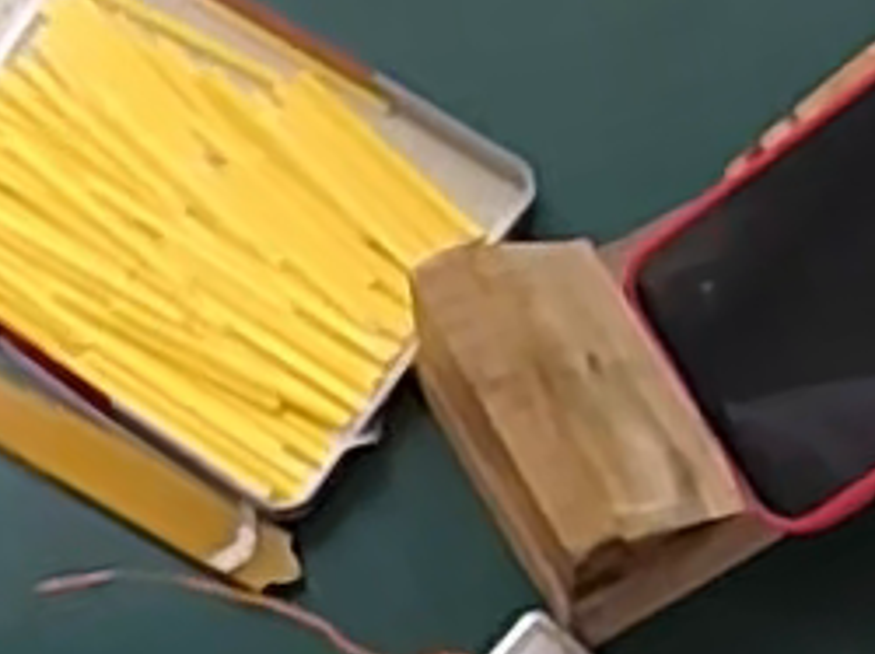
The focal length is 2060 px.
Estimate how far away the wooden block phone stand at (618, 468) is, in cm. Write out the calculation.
Opposite edges: (464, 249), (683, 599)
Real span ≈ 9.9 cm
Span in pixels = √((683 - 464)² + (599 - 249)²) = 413 px
Depth = focal length × real span / span in pixels = 2060 × 9.9 / 413 = 49.4 cm
